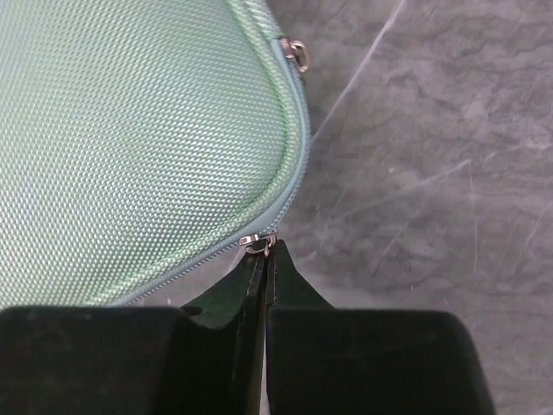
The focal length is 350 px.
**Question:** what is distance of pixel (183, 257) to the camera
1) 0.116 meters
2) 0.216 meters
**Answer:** 1) 0.116 meters

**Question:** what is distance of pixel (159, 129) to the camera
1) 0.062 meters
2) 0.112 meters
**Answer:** 2) 0.112 meters

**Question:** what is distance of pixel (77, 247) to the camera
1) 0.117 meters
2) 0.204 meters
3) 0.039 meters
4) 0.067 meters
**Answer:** 1) 0.117 meters

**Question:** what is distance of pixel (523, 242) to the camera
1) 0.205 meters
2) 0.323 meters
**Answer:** 1) 0.205 meters

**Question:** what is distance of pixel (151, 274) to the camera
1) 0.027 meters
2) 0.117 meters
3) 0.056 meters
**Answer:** 2) 0.117 meters

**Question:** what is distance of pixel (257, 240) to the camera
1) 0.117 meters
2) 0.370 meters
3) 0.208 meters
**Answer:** 1) 0.117 meters

